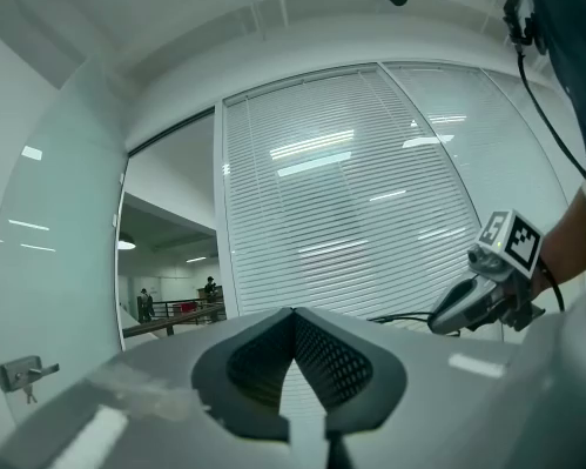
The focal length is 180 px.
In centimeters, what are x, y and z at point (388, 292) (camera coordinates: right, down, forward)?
(35.7, 22.2, 62.3)

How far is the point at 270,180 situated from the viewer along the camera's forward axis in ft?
2.54

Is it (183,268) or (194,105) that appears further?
(183,268)

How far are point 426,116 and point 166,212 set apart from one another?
7.884ft

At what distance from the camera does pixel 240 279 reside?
0.70m

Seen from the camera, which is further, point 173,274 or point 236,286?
point 173,274

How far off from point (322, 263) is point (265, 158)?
55.3 cm

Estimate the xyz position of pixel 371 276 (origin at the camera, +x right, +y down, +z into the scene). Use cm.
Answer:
(29.6, 16.3, 64.2)

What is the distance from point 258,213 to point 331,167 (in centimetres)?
38.3

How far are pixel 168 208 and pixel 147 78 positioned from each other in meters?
1.51

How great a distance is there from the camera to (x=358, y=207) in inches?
27.54

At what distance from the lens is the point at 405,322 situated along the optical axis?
23.02 inches

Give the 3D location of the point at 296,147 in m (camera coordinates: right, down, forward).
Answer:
(0.020, -0.418, 0.792)

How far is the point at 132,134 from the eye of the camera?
3.244 ft

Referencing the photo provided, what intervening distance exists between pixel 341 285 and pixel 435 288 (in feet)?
1.27

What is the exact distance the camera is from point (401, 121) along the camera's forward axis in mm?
743

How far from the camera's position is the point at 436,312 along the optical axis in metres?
0.22

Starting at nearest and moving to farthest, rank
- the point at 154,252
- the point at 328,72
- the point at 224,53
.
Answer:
the point at 328,72, the point at 224,53, the point at 154,252

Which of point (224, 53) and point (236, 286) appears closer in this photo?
point (236, 286)

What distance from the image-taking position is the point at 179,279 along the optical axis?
10.516ft

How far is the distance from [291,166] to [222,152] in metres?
0.38

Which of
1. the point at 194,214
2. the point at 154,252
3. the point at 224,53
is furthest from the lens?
the point at 154,252

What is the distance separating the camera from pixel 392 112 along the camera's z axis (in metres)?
0.76
